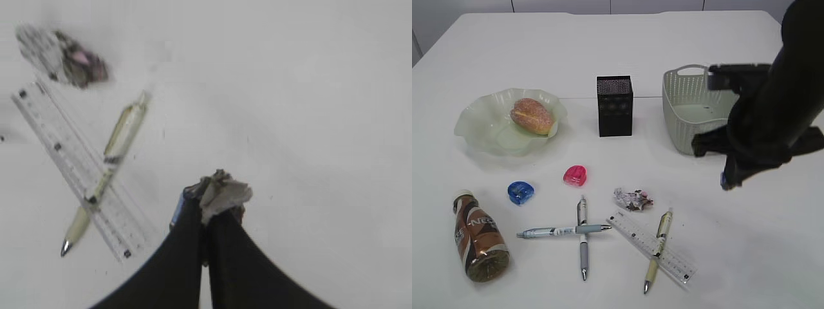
the depth at pixel (154, 294) in cm? Roughly is fine. Digits only.
=> 6
How far back from the lens is pixel (7, 30) in cm? Roughly is fine. Digits only.
=> 25
Tell me the distance from the camera to pixel (365, 146). Give it in cm. Roughly is fine. Digits only.
=> 25
Depth estimate for pixel (314, 131), please. Give it in cm. Roughly is fine. Digits only.
=> 25
How far is pixel (184, 123) from where the picture was taken in cm? Roughly is fine. Digits only.
=> 26
What is the depth value of pixel (346, 121) in cm? Roughly is fine. Digits only.
=> 25
How far away from the viewer does pixel (258, 177) sit in cm? Roughly is fine. Digits only.
=> 26
distance from pixel (365, 146) to pixel (314, 131) in cm? Roughly is fine. Digits only.
=> 4
